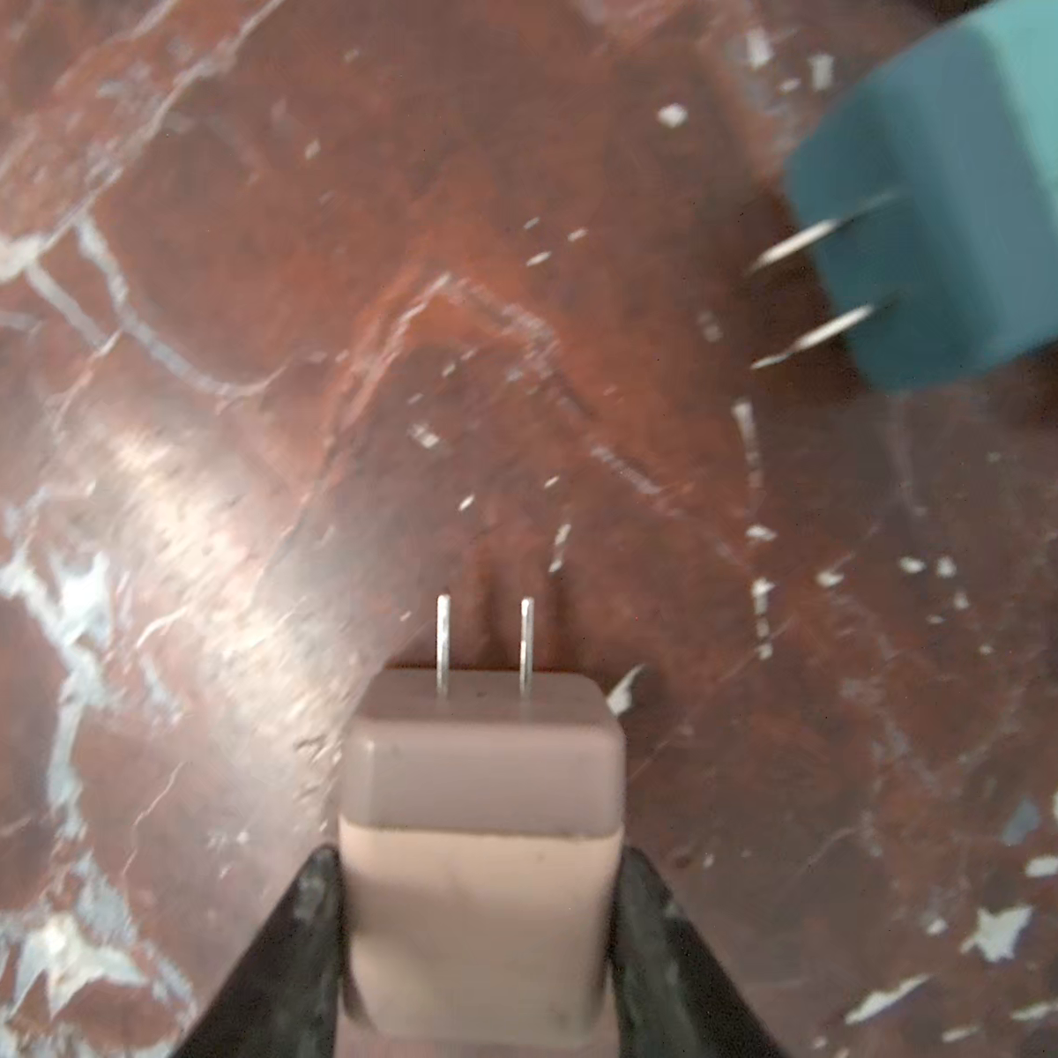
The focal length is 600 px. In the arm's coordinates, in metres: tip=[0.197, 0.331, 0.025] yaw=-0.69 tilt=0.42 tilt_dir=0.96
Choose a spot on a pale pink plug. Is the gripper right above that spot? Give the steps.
Pale pink plug: at (482, 787)
Going straight down, the gripper lands at: (460, 874)
Gap right in the image: about 0.003 m
Gap up in the image: about 0.018 m
Image right, in the arm's axes = (cos(yaw), sin(yaw)) = (cos(-0.69), sin(-0.69)) = (0.771, -0.637)
Image up, in the arm's axes = (-sin(yaw), cos(yaw)) = (0.637, 0.771)
Move = gap right * image right + gap up * image up = 0.003 * (0.771, -0.637) + 0.018 * (0.637, 0.771) = (0.014, 0.012) m
Goal = tip + move = (0.197, 0.331) + (0.014, 0.012) = (0.211, 0.343) m
Distance to move = sqrt(0.014^2 + 0.012^2) = 0.018 m
Lined up (within 0.02 m)? 0.018 < 0.02, so yes
